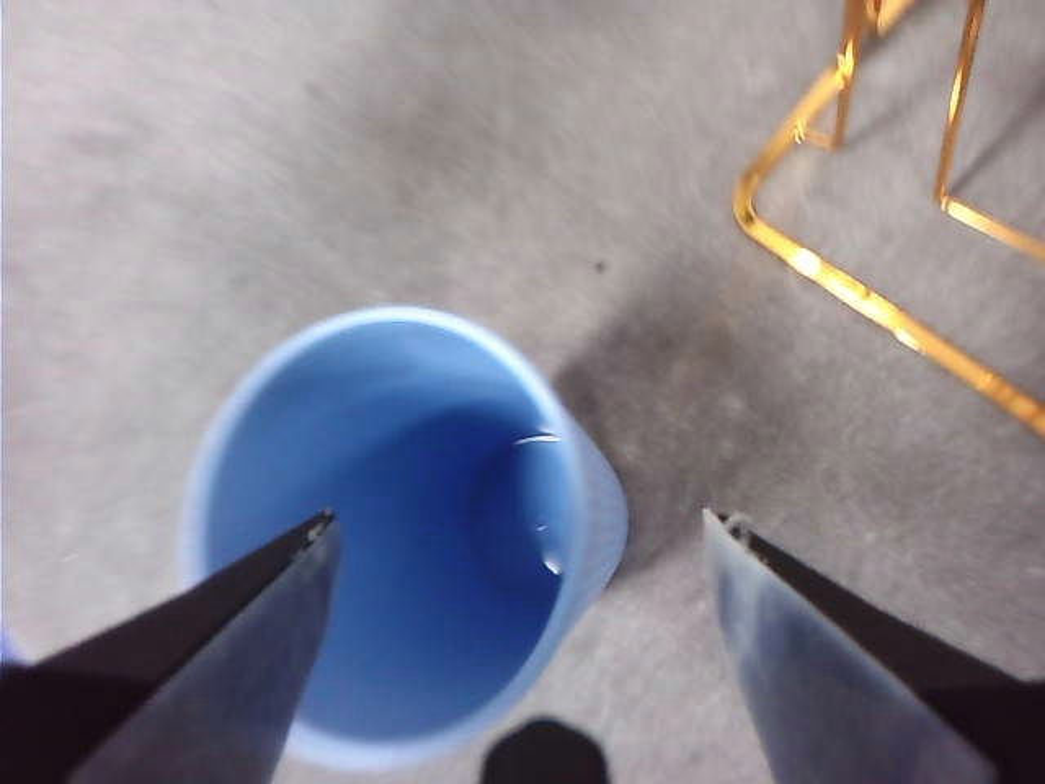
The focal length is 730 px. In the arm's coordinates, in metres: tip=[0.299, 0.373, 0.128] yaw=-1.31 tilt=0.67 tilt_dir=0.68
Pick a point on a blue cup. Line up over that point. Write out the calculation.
Blue cup: at (404, 420)
Where the gripper would land: (580, 567)
Gap right in the image ≈ -0.052 m
Gap up in the image ≈ 0.037 m
Image right, in the arm's axes = (cos(yaw), sin(yaw)) = (cos(-1.31), sin(-1.31)) = (0.258, -0.966)
Image up, in the arm's axes = (-sin(yaw), cos(yaw)) = (0.966, 0.258)
Move = gap right · image right + gap up · image up = -0.052 · (0.258, -0.966) + 0.037 · (0.966, 0.258) = (0.022, 0.060) m
Target = tip + move = (0.299, 0.373) + (0.022, 0.060) = (0.321, 0.433) m
Length of the move = √(0.022² + 0.060²) = 0.064 m
Already lined up (within 0.02 m)? 0.064 ≥ 0.02, so no
